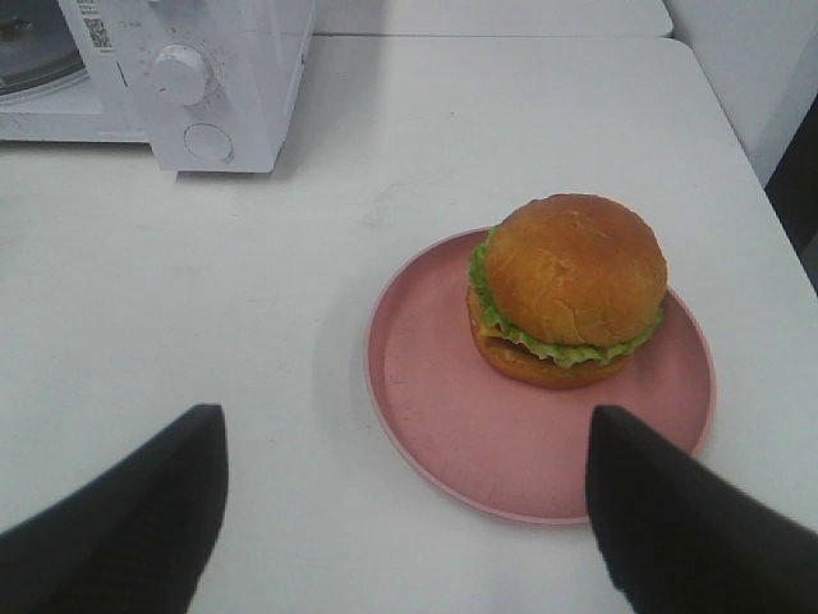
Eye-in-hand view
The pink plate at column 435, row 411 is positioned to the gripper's right.
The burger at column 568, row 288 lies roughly 23.5 centimeters from the fingertips.
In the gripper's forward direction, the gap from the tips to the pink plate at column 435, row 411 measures 23.2 centimeters.
